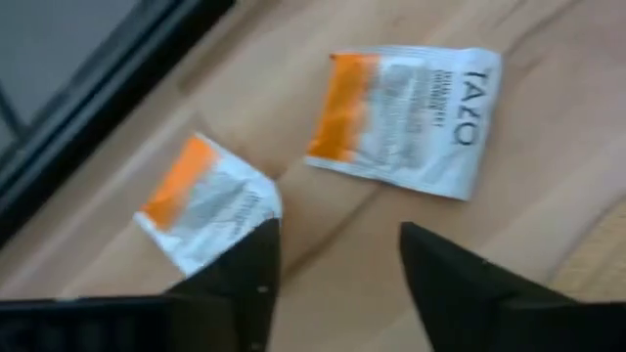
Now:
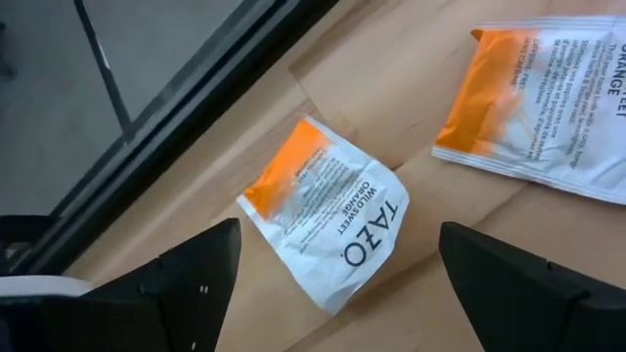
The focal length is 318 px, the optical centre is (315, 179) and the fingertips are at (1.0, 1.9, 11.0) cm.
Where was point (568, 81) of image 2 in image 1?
[402, 99]
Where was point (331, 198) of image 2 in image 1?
[222, 209]
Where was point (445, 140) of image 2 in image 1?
[315, 149]
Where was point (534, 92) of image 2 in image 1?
[379, 107]
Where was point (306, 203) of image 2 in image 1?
[201, 215]
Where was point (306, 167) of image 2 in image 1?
[199, 181]
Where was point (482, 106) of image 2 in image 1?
[341, 120]
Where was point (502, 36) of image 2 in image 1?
[353, 60]
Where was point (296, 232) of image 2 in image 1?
[194, 242]
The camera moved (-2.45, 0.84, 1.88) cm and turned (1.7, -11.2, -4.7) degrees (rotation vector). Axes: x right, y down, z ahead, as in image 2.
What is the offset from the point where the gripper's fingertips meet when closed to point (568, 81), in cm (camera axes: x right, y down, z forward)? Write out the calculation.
Match in image 1: (402, 99)
Lens distortion: small
Corrected for the turn = (402, 99) rotated by (-1.7, 11.2, 4.7) degrees = (479, 114)
Parallax in x = 479 - 568 = -89 px
Pixels from centre = 479 - 315 = 164 px
Depth = (focal length * move right - pixels from centre * move ahead) / parallax = (318 * (-2.45) - 164 * 1.88) / (-89) = (-779.1 - 308.32) / (-89) = -1087.42 / (-89) = 12.2 cm
Right of the camera = (x - centre x) * depth / focal length = (568 - 315) * 12.2 / 318 = 9.7 cm
Down from the camera = (y - centre y) * depth / focal length = (81 - 179) * 12.2 / 318 = -3.8 cm
From the fingertips = (right, down, depth) - fingertips = (9.7, -3.8, 12.2) - (1.0, 1.9, 11.0) = (8.7, -5.7, 1.2) cm
Between the fingers? no
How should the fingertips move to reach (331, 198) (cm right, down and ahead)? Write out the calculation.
Match in image 1: (222, 209)
Lens distortion: small
Corrected for the turn = (222, 209) rotated by (-1.7, 11.2, 4.7) degrees = (284, 212)
Parallax in x = 284 - 331 = -47 px
Pixels from centre = 284 - 315 = -31 px
Depth = (focal length * move right - pixels from centre * move ahead) / parallax = (318 * (-2.45) - (-31) * 1.88) / (-47) = (-779.1 - (-58.28)) / (-47) = -720.82 / (-47) = 15.3 cm
Right of the camera = (x - centre x) * depth / focal length = (331 - 315) * 15.3 / 318 = 0.8 cm
Down from the camera = (y - centre y) * depth / focal length = (198 - 179) * 15.3 / 318 = 0.9 cm
From the fingertips = (right, down, depth) - fingertips = (0.8, 0.9, 15.3) - (1.0, 1.9, 11.0) = (-0.2, -1.0, 4.3) cm
Between the fingers? no
